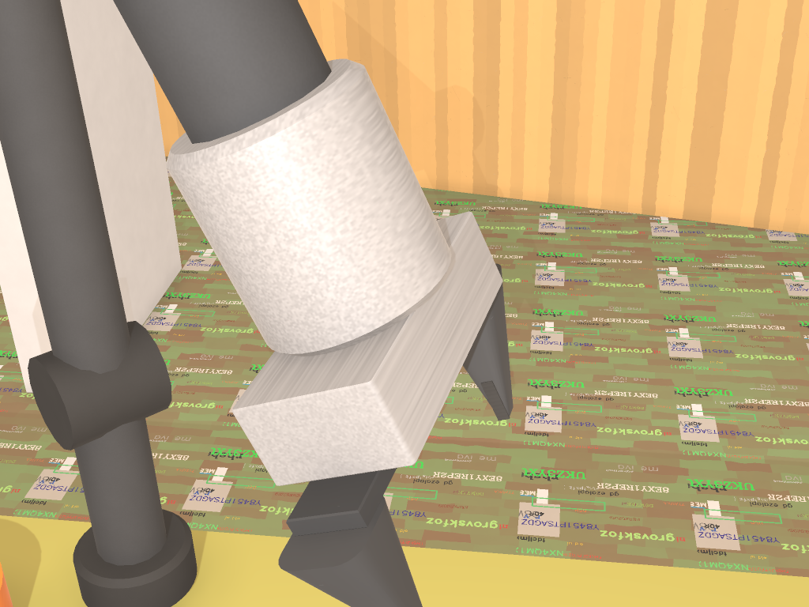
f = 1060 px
(1) I need the actual distance from point (x=9, y=212) to point (x=186, y=560), not the on-screen one.
Solution: It comes to 148.9 centimeters.
(2) I need the actual distance from point (x=437, y=197) to point (x=141, y=476), not the on-screen one.
Solution: It comes to 243.7 centimeters.
(3) I need the actual distance from point (x=672, y=40) to point (x=103, y=468), not the on-screen one.
Solution: It comes to 231.6 centimeters.
